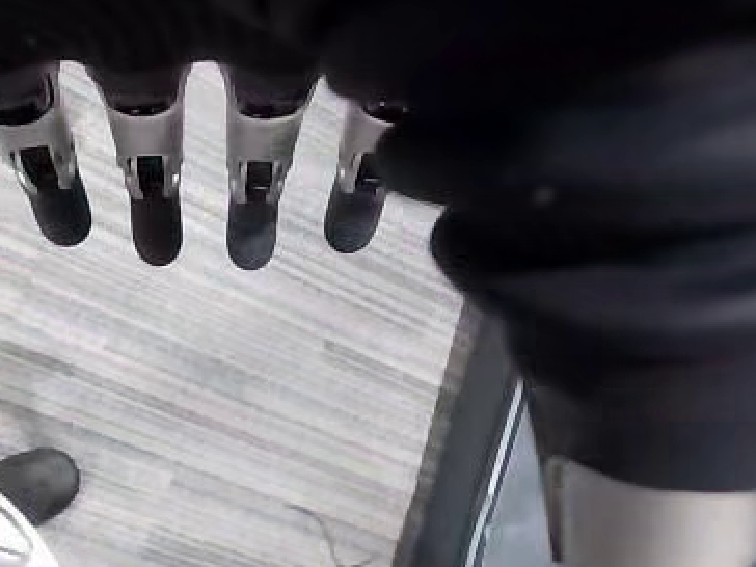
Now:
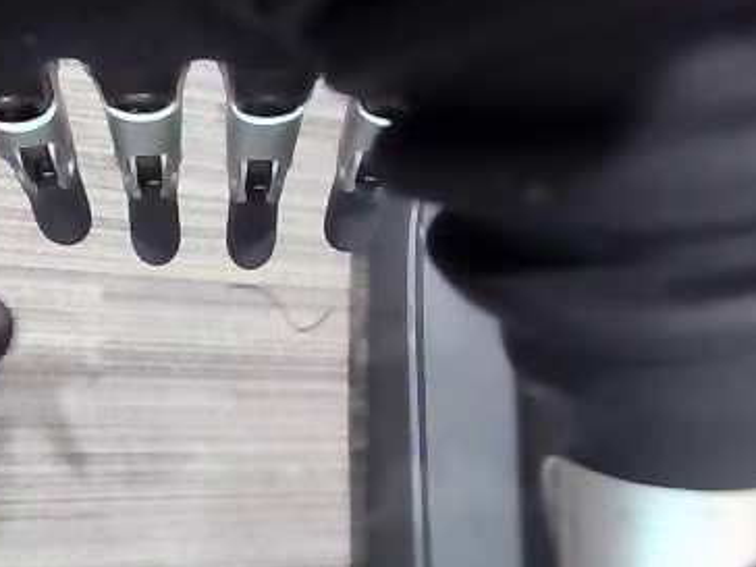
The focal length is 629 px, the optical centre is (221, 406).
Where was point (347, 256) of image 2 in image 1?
[406, 505]
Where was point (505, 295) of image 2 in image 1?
on the gripper
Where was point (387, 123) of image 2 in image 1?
on the gripper
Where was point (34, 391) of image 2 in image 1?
[76, 557]
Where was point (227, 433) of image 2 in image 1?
out of view
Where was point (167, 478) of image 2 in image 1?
out of view
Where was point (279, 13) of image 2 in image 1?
on the gripper
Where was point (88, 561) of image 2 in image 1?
out of view
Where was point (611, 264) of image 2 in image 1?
on the gripper
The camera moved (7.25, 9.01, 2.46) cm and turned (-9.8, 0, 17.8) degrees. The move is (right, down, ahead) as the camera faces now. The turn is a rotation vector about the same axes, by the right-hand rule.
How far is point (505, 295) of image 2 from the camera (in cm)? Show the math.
In image 1: it moves with the camera, so can't triangulate
Depth ≈ 7.3 cm
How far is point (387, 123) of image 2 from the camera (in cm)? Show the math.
In image 1: it moves with the camera, so can't triangulate
Depth ≈ 7.2 cm
